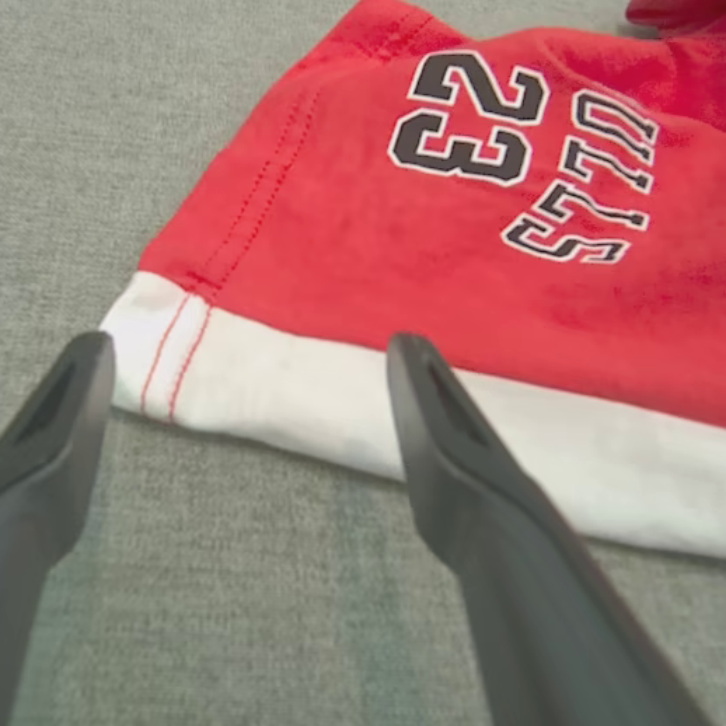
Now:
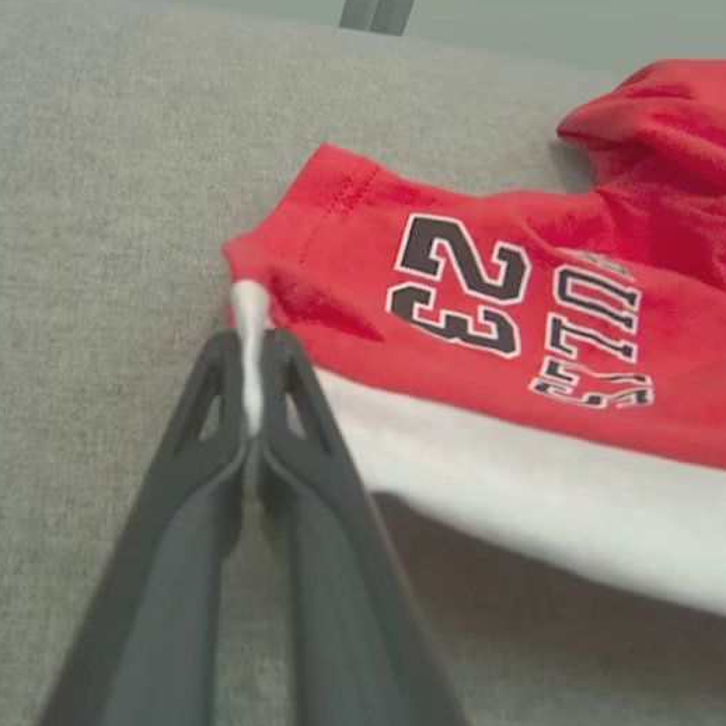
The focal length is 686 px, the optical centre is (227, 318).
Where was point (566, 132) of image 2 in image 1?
[636, 11]
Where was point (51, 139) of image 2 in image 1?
[109, 12]
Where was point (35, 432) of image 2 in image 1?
[100, 265]
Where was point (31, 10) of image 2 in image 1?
out of view
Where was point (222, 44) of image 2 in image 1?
out of view
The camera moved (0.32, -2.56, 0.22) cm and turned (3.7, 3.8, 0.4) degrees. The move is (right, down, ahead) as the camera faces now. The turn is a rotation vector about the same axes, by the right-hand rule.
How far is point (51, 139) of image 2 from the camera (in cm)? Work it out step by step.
Match in image 1: (109, 12)
Lens distortion: small
Without the rotation = (109, 12) rotated by (-3.7, -3.8, -0.4) degrees = (63, 61)
Shift in y = 61 - 139 = -78 px
Pixels from centre = 61 - 318 = -257 px
Depth = (focal length * move down - pixels from centre * move ahead) / shift = (686 * (-2.56) - (-257) * 0.22) / (-78) = (-1756.16 - (-56.54)) / (-78) = -1699.62 / (-78) = 21.8 cm
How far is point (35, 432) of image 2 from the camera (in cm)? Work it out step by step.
Match in image 1: (100, 265)
Lens distortion: small
Without the rotation = (100, 265) rotated by (-3.7, -3.8, -0.4) degrees = (52, 310)
Shift in y = 310 - 432 = -122 px
Pixels from centre = 310 - 318 = -8 px
Depth = (focal length * move down - pixels from centre * move ahead) / shift = (686 * (-2.56) - (-8) * 0.22) / (-122) = (-1756.16 - (-1.76)) / (-122) = -1754.4 / (-122) = 14.4 cm
